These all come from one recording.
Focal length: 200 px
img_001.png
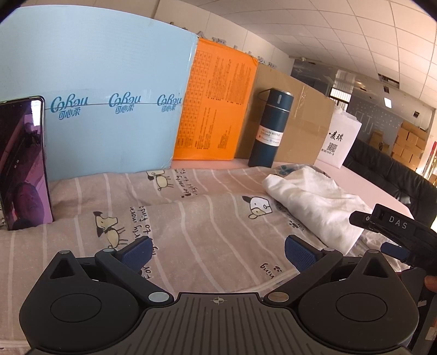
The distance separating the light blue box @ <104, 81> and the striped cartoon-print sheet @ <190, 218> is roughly 21.9 cm.
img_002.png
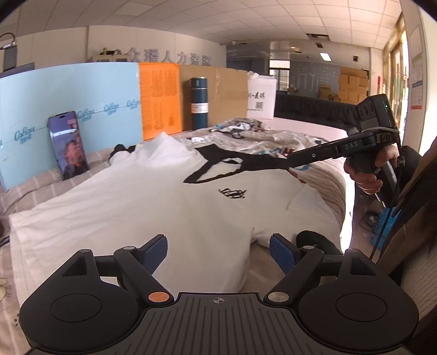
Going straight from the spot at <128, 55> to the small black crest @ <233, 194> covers 430.2 cm.
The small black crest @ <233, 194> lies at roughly 29.0 cm from the camera.
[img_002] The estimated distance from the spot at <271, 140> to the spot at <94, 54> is 417.5 cm.
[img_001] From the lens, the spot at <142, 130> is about 30.5 cm away.
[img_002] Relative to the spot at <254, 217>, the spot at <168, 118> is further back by 47.6 cm.
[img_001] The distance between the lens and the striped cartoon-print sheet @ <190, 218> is 25.4 cm.
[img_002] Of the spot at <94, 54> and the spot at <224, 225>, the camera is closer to the spot at <224, 225>.
